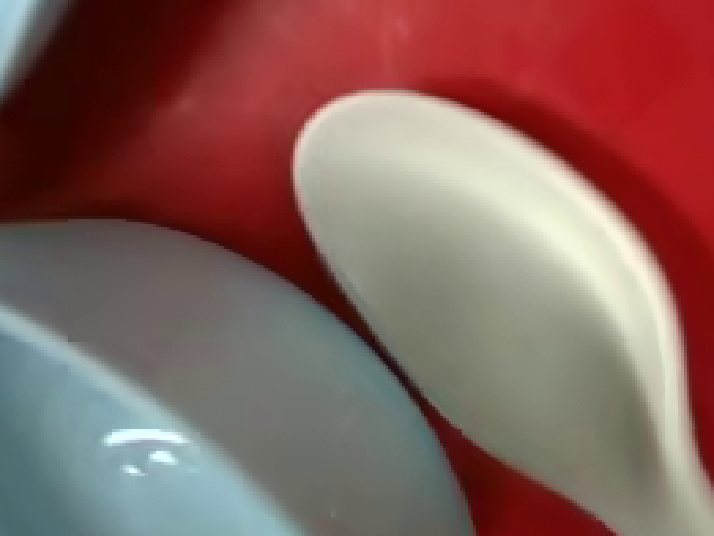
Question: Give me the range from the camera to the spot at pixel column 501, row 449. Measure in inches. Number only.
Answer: 4

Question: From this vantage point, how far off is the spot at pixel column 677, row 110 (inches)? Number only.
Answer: 4

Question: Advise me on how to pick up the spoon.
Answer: Grip it by the handle at the lower right, keeping clear of the dish beside it.

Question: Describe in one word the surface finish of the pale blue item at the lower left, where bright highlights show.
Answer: Glossy

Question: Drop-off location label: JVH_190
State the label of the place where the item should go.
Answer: JVH_190

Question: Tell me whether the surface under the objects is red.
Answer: Yes, it is red.

